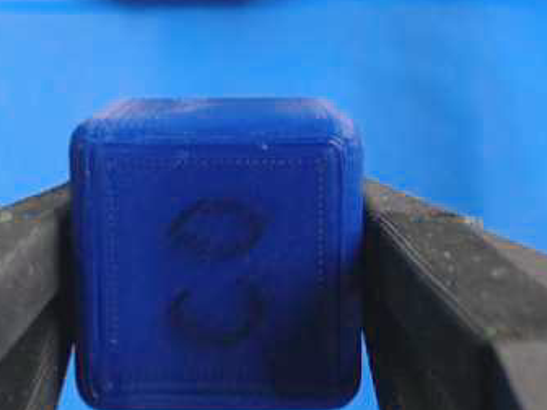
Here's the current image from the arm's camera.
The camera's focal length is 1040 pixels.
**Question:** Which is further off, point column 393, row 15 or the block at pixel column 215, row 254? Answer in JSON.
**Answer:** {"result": "point column 393, row 15"}

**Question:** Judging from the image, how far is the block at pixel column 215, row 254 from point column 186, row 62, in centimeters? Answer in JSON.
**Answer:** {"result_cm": 44.7}

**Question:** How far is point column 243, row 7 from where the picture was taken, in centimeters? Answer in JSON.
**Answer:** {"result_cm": 58.5}

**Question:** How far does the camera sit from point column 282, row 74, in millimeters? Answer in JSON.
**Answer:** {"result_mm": 559}

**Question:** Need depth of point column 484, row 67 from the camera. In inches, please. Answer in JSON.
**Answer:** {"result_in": 22.4}

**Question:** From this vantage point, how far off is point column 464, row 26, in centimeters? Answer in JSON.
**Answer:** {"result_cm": 58.7}

